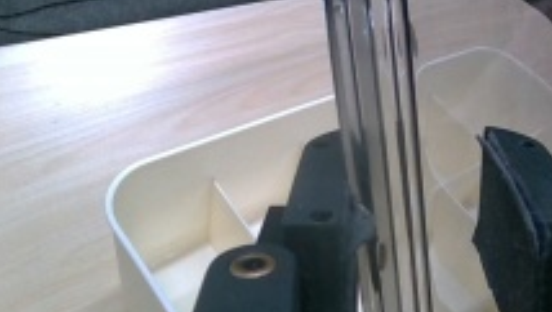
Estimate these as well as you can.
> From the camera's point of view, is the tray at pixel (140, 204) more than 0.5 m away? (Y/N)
N
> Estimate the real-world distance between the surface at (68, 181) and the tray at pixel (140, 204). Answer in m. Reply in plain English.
Between the surface at (68, 181) and the tray at pixel (140, 204), the distance is 0.088 m.
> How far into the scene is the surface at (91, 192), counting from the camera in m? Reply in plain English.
The photo places the surface at (91, 192) at a depth of 0.333 m.
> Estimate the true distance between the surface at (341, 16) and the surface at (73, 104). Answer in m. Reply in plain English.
The surface at (341, 16) and the surface at (73, 104) are 0.323 m apart.
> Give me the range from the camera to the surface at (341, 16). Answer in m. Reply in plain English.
The surface at (341, 16) sits 0.083 m from the camera.
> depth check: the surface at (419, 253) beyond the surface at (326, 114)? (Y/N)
N
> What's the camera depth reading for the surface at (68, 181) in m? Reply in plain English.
Looking through the camera, the surface at (68, 181) is about 0.335 m away.
